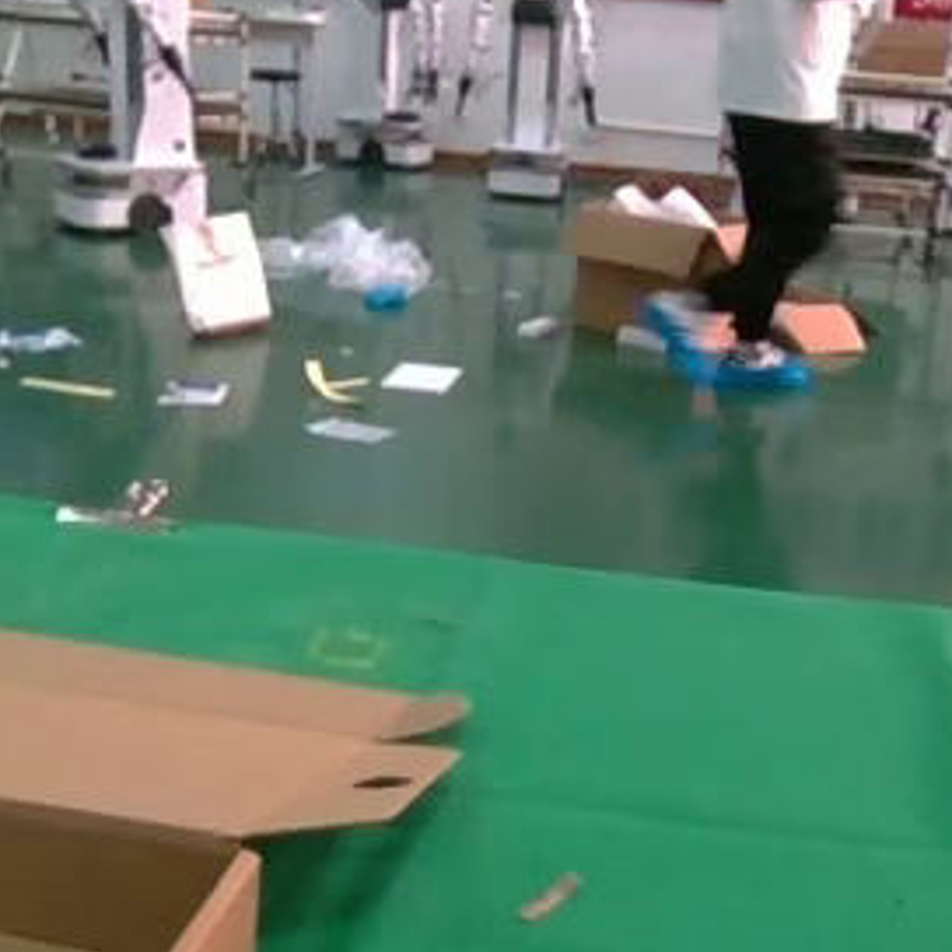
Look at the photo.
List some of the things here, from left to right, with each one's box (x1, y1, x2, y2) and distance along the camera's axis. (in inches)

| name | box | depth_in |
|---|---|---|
| clear plastic bag | [259, 214, 430, 294] | 202.8 |
| open brown cardboard box | [570, 203, 864, 357] | 175.5 |
| open brown cardboard box | [854, 18, 952, 80] | 261.6 |

